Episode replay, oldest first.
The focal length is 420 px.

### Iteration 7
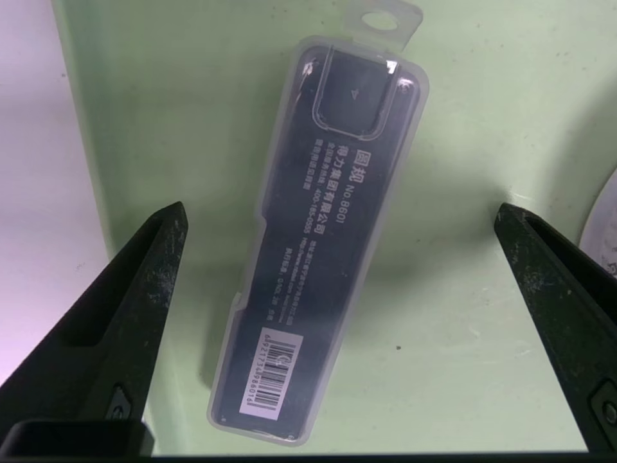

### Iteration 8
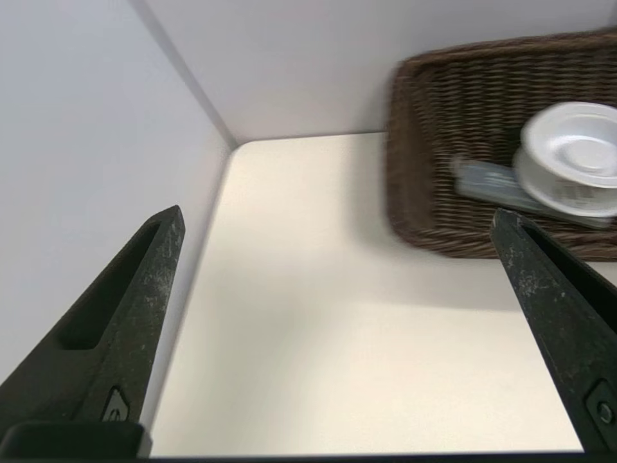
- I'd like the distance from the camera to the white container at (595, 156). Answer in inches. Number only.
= 13.6
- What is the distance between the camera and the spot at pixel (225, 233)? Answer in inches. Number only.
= 19.3
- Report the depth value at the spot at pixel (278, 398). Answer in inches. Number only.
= 14.8
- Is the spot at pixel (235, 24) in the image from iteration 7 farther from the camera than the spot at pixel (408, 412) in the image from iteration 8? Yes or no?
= No.
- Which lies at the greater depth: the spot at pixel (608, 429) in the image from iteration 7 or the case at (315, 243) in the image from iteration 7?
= case at (315, 243) in the image from iteration 7
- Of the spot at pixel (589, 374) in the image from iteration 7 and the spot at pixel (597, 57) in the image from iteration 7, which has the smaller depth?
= spot at pixel (589, 374) in the image from iteration 7
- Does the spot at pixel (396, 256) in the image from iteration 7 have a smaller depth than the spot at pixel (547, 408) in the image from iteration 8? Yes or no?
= Yes.
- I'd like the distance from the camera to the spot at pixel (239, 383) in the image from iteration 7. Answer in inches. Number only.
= 5.3
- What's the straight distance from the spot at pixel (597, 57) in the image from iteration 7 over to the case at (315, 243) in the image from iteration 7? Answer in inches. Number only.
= 3.6
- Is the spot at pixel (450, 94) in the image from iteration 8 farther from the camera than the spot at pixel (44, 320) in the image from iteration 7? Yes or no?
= Yes.
